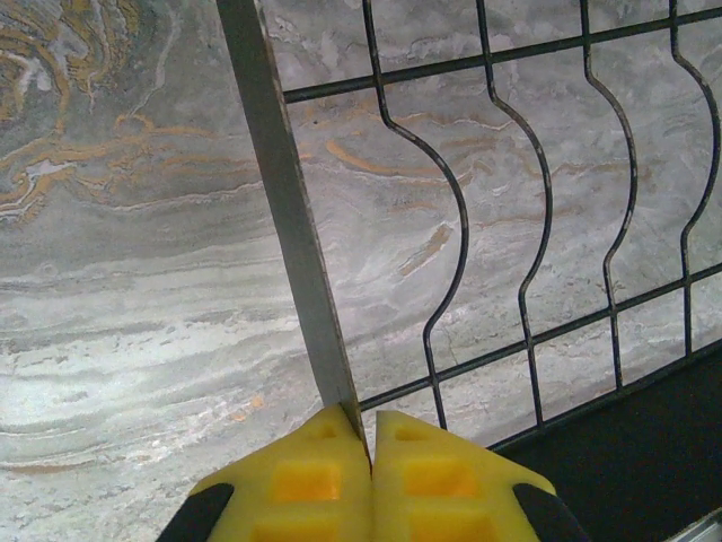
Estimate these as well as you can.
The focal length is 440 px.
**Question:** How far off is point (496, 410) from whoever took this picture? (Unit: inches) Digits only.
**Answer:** 7.1

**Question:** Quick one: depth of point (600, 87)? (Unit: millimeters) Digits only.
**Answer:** 167

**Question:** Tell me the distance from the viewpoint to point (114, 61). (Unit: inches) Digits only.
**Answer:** 4.6

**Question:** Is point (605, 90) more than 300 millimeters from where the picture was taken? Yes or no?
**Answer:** No

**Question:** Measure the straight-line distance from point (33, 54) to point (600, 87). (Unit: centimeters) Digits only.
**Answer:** 18.4

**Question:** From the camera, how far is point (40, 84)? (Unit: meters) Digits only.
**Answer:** 0.113

